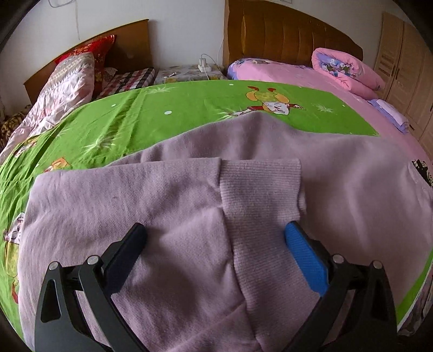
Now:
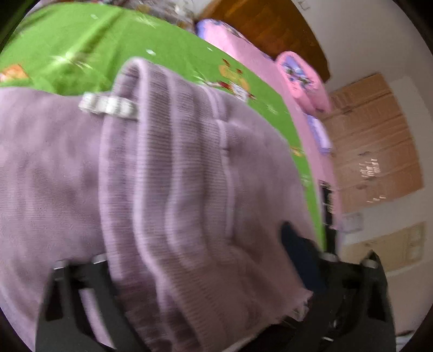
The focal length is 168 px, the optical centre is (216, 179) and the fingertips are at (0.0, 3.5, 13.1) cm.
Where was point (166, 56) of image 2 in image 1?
[186, 109]
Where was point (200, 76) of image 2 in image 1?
[225, 111]
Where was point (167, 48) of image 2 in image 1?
[186, 103]
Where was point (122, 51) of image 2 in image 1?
[142, 122]
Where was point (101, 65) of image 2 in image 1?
[124, 139]
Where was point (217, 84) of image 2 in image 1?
[248, 110]
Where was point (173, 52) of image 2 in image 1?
[193, 104]
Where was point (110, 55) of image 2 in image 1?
[131, 130]
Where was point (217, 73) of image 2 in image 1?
[246, 100]
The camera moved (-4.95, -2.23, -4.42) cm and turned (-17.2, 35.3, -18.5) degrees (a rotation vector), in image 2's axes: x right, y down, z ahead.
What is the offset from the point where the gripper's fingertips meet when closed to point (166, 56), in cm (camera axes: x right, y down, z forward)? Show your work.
Match in image 1: (186, 109)
Lens distortion: too large to triangulate
Depth by eye ≈ 18.5 cm
Right of the camera ≈ -7.1 cm
Down from the camera ≈ -17.5 cm
From the fingertips = (right, down, depth) − fingertips = (-7.1, -17.5, 18.5) − (0.0, 3.5, 13.1) = (-7.1, -21.0, 5.4) cm
Would closing now pinch that exact spot? no
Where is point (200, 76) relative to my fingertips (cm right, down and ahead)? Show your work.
Match in image 1: (225, 111)
Lens distortion: too large to triangulate
Depth by eye ≈ 22.2 cm
Right of the camera ≈ -2.3 cm
Down from the camera ≈ -15.7 cm
From the fingertips = (right, down, depth) − fingertips = (-2.3, -15.7, 22.2) − (0.0, 3.5, 13.1) = (-2.3, -19.2, 9.1) cm
Would closing now pinch that exact spot? no
